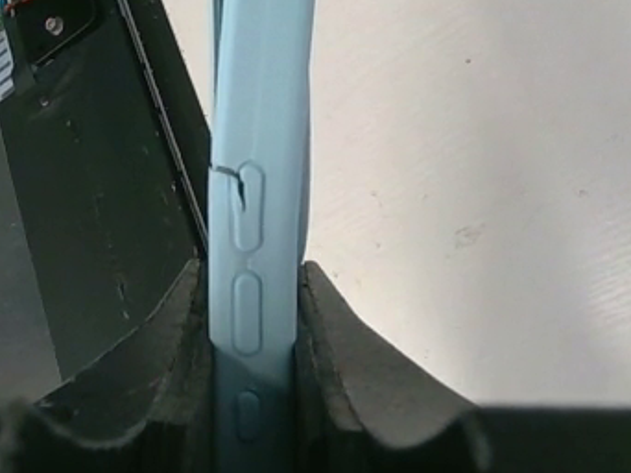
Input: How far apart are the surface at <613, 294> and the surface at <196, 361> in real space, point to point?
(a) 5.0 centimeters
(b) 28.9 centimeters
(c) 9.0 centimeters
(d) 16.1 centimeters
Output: b
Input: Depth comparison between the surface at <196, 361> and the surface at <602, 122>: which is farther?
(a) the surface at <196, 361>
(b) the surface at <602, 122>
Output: b
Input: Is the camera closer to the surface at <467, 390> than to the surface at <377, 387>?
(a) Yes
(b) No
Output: b
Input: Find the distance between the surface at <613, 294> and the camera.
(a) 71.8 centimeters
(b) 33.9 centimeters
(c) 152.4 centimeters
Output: b
